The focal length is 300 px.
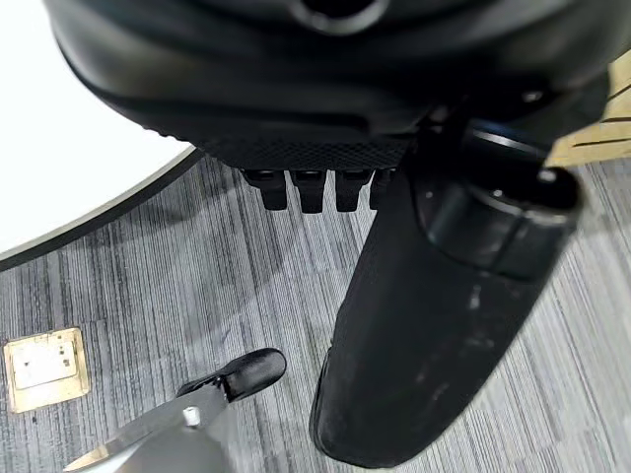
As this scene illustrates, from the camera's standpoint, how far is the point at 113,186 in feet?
0.768

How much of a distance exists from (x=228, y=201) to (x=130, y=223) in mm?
194

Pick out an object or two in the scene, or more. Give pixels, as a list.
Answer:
- brass floor plate (43,366)

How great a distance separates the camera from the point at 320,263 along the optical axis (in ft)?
2.188

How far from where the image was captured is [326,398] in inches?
3.10

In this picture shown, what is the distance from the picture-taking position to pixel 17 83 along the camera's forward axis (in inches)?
9.15

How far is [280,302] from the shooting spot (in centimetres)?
63.1

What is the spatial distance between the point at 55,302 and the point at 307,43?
2.436 feet

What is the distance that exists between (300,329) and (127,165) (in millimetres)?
464

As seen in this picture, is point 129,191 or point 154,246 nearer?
point 129,191

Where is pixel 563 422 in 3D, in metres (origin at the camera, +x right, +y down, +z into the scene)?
(0.538, 0.393, 0.688)

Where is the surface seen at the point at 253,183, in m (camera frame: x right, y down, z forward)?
(-0.032, -0.028, 0.126)

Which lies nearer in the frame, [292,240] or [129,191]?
[129,191]

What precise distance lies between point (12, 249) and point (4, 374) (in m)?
0.525

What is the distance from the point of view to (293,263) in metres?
0.653

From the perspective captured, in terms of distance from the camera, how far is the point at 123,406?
554mm

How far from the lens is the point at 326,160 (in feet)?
0.257

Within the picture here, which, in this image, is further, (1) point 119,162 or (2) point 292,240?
(2) point 292,240
